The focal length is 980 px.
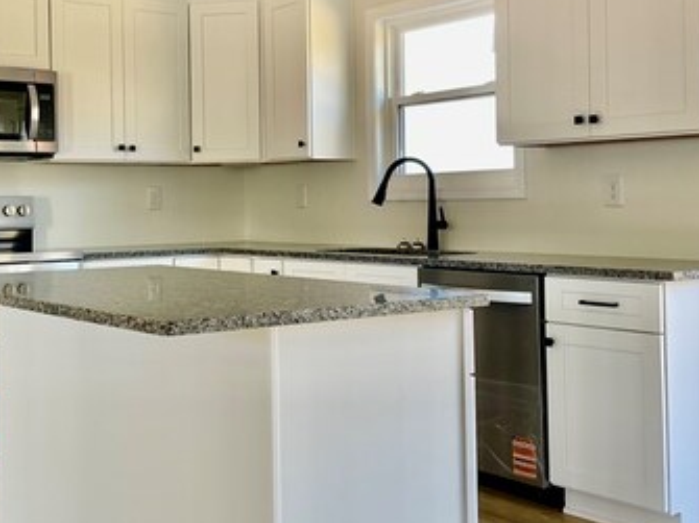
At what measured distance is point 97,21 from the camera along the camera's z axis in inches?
181

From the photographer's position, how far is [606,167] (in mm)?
3798

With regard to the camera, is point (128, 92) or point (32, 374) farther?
point (128, 92)

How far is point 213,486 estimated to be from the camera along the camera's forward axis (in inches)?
81.8

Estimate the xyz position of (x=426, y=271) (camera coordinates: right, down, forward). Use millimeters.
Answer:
(283, 36, 3724)

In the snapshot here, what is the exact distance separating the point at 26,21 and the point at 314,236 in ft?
5.94

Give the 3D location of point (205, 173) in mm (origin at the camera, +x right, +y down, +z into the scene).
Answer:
(-806, -490, 5405)

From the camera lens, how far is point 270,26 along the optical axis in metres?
4.81

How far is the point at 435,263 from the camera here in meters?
3.67

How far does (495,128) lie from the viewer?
13.1ft

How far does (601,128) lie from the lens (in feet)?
11.3

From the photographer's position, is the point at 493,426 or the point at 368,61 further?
the point at 368,61

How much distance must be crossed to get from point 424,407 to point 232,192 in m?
3.46

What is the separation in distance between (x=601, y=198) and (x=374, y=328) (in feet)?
6.42

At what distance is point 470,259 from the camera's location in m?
3.61

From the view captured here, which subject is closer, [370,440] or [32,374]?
[370,440]

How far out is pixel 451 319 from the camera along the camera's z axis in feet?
7.50

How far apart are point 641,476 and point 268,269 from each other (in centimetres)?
192

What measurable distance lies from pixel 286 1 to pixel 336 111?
598 millimetres

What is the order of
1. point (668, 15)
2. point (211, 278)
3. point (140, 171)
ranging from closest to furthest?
point (211, 278)
point (668, 15)
point (140, 171)

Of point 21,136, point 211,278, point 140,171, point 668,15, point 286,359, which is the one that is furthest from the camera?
point 140,171

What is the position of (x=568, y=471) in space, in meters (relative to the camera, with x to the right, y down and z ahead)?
(0.71, 0.69, 3.38)

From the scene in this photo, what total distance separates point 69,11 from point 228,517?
319 centimetres
